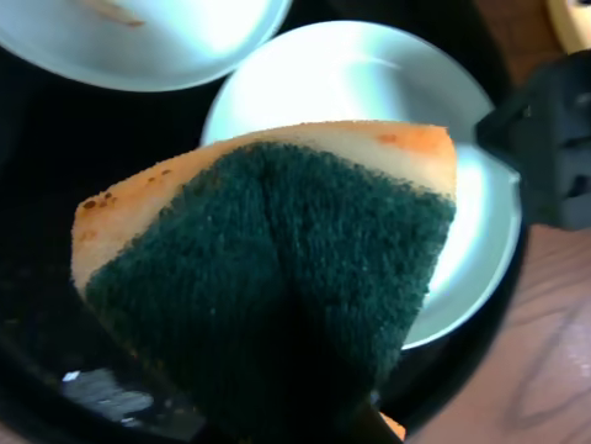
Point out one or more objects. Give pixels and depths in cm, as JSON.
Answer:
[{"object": "sponge", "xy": [269, 248], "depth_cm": 6.3}]

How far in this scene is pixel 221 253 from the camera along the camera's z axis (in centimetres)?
6.0

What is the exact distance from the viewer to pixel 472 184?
10.44 inches

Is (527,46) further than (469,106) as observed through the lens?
Yes

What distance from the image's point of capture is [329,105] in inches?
9.74

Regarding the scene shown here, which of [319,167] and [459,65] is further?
[459,65]

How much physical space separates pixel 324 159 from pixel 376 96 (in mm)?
213

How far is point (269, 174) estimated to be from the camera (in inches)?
2.49

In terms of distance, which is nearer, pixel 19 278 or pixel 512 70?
pixel 19 278

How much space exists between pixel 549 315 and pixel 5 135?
1.192ft

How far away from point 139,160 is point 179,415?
0.13 meters

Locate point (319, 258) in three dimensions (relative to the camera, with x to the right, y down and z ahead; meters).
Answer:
(0.004, 0.006, 0.061)

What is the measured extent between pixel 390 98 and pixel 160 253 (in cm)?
23.3

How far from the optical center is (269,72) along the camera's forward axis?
22.5 centimetres

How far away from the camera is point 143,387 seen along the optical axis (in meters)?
0.20

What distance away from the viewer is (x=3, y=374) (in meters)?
0.17

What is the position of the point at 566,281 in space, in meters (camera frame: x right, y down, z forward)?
(0.210, 0.046, 0.306)

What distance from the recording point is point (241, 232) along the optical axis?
0.06 meters
